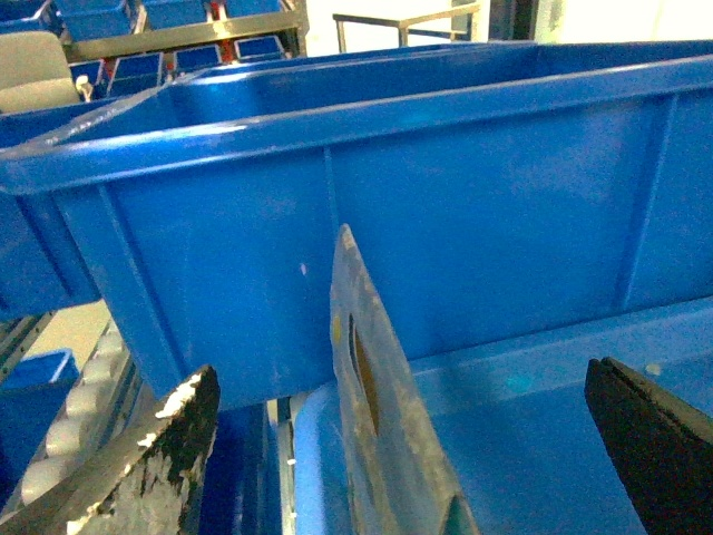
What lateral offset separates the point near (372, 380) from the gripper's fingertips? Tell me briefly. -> From here, 0.7 cm to the left.
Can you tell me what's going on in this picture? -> A close-up view shows large blue plastic bins, with a worn grey piece with a hole in it in front and dark gripper parts at the edges.
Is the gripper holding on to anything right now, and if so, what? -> Nothing that I can see
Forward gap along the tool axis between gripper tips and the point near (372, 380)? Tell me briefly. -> 1.3 cm ahead.
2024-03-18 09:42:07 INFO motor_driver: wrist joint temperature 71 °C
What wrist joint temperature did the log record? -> 71 °C
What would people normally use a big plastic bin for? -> Storing or carrying items
